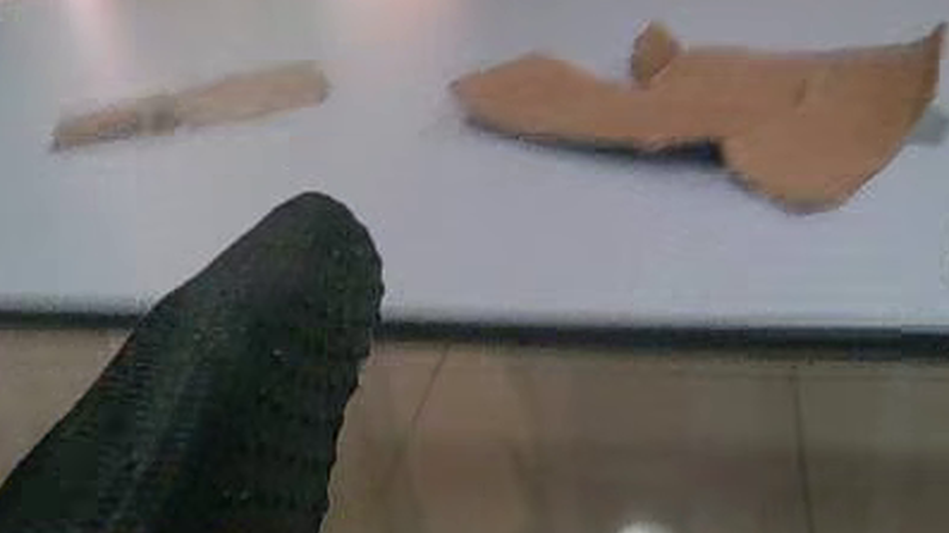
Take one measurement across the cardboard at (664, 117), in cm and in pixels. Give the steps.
Actual size ~ 21.9 cm
Edge pixels: (469, 117), (919, 117)
Size in pixels = 919 - 469 = 450 px
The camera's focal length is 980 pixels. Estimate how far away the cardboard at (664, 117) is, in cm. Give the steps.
Depth = focal length * actual size / size in pixels = 980 * 21.9 / 450 = 47.7 cm
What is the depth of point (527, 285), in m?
0.356
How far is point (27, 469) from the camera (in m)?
0.062
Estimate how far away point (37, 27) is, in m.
0.809
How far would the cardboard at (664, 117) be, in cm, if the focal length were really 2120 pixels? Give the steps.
Depth = focal length * actual size / size in pixels = 2120 * 21.9 / 450 = 103.2 cm
